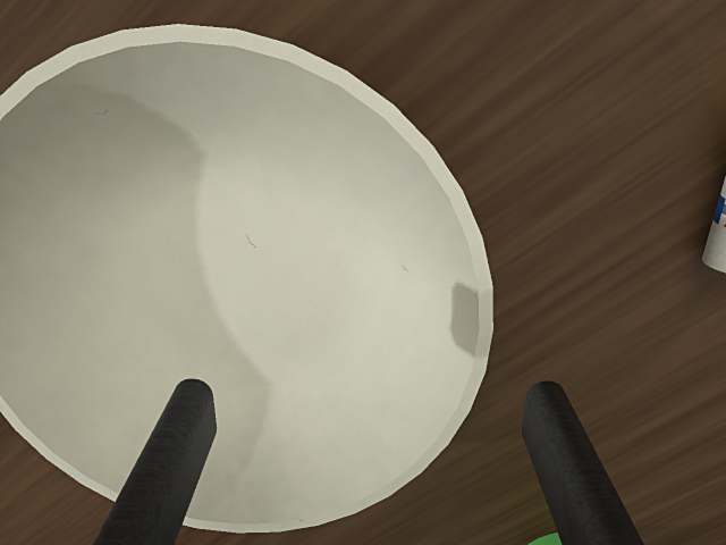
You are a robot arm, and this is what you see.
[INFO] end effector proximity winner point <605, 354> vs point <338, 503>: Point <338, 503>.
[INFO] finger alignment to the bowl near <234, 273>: 0.035 meters left, 0.010 meters up.
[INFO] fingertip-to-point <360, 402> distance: 0.042 meters.
